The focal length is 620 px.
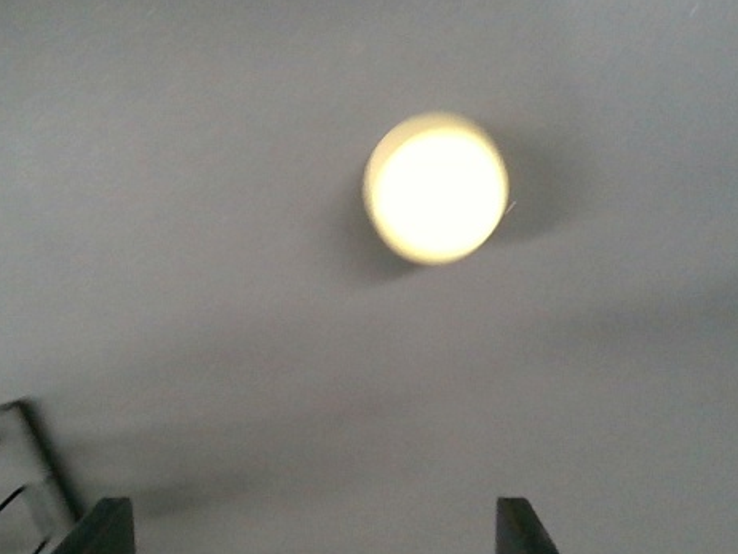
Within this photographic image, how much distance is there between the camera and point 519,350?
0.375 m

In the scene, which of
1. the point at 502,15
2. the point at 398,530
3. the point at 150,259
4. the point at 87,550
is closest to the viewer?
the point at 87,550

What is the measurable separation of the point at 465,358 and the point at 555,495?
0.111m

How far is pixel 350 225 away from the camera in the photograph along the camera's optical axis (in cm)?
36.1

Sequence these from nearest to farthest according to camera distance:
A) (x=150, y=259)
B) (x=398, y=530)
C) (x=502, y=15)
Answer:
(x=502, y=15) < (x=150, y=259) < (x=398, y=530)

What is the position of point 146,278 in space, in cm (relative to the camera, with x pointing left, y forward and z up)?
(13.6, 37.2, -0.1)

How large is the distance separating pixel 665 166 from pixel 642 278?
0.063 m

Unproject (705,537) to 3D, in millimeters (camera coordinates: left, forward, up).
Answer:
(-217, 398, -168)

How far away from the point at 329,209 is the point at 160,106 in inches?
4.42

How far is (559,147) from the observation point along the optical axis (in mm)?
348

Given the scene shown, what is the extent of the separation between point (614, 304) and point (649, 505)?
0.452ft

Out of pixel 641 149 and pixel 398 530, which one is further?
pixel 398 530

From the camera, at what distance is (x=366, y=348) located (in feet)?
1.238

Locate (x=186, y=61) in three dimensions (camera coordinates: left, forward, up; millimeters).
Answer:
(102, 343, 120)

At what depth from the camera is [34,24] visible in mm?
341

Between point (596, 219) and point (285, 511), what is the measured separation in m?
0.269

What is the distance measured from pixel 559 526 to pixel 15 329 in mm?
373

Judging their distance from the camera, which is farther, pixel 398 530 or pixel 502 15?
pixel 398 530

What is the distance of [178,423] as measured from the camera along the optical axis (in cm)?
39.2

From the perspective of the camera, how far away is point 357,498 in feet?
1.314

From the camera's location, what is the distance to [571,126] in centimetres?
34.6

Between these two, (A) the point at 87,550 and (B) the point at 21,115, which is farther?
(B) the point at 21,115

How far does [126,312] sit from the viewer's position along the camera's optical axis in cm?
37.7
